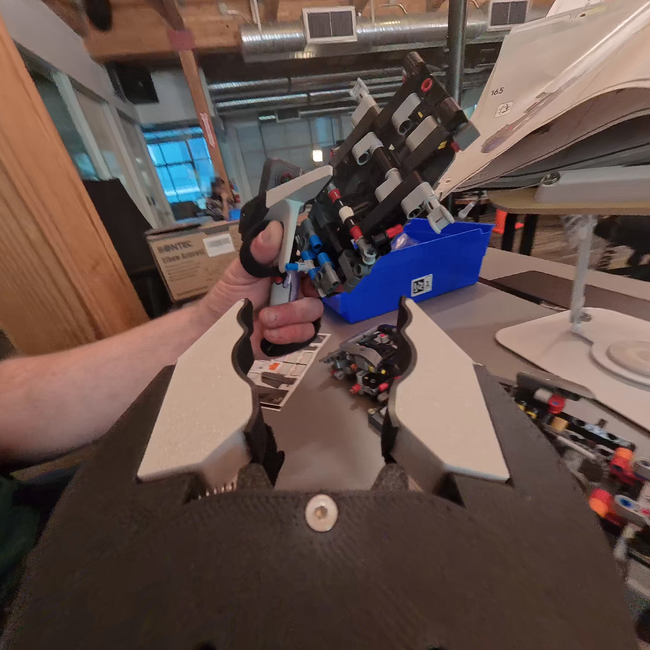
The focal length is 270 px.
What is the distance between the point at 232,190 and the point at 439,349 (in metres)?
5.22

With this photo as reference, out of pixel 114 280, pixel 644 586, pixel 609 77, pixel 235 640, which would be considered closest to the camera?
pixel 235 640

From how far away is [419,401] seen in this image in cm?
7.6

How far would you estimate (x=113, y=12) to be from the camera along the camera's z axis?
11.512 ft

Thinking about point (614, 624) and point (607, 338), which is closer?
point (614, 624)

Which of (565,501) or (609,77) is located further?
(609,77)

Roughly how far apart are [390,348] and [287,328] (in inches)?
4.78

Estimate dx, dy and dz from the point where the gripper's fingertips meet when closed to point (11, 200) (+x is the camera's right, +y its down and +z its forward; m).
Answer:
(-0.505, -0.185, 0.286)

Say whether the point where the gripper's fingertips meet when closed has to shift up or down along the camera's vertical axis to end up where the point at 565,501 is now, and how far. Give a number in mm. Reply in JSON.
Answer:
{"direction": "down", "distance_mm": 51}

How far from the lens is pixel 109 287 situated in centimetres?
58.5

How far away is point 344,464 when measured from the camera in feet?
0.73

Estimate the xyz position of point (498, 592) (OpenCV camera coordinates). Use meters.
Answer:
(0.026, 0.040, 0.041)

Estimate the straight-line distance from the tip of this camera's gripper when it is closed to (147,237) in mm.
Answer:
578

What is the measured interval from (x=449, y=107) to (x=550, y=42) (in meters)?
0.33

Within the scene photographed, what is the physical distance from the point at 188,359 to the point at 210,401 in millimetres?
22

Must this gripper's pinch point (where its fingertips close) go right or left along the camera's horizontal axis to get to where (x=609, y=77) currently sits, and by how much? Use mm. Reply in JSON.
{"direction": "right", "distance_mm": 188}

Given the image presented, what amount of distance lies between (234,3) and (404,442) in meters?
5.90

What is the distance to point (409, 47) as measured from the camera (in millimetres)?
4218

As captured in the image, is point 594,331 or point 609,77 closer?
point 609,77

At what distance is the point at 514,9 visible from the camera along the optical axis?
387.3 cm

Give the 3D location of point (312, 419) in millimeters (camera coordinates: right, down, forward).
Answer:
(-12, 94, 269)

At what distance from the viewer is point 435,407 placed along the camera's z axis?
74 mm

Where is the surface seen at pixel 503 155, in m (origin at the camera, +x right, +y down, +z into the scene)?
(0.179, -0.169, 0.272)

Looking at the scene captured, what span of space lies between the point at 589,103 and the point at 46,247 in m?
0.73

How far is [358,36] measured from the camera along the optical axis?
3.72m

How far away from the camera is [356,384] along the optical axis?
0.28 metres

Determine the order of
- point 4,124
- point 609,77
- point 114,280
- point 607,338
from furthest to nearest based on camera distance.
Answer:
point 114,280
point 4,124
point 607,338
point 609,77
